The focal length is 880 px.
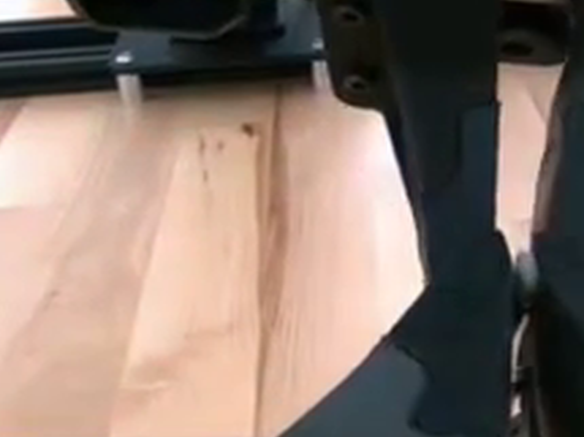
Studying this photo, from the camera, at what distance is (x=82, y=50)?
0.532 m

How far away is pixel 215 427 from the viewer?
11.73 inches

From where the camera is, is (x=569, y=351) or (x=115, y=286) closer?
(x=569, y=351)

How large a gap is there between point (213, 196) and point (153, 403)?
12.7 centimetres

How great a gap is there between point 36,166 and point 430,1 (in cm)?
35.1

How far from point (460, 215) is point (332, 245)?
239mm

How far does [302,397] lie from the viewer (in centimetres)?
30.4

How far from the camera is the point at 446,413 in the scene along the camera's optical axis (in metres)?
0.064

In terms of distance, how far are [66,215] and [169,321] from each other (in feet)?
0.320

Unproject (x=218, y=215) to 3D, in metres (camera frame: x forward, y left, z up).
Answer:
(0.402, 0.030, 0.002)

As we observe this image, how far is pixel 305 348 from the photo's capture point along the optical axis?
323 mm

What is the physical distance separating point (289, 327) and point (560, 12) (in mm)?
206

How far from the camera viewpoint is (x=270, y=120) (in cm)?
47.4

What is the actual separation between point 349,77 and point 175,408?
0.178 metres

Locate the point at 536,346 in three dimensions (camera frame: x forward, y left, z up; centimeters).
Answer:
(9.4, -2.6, -1.4)

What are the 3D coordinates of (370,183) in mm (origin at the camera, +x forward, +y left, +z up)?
(411, -38, 17)

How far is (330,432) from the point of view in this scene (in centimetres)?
6.3

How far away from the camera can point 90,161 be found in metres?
0.455

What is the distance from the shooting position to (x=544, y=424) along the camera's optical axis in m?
0.094
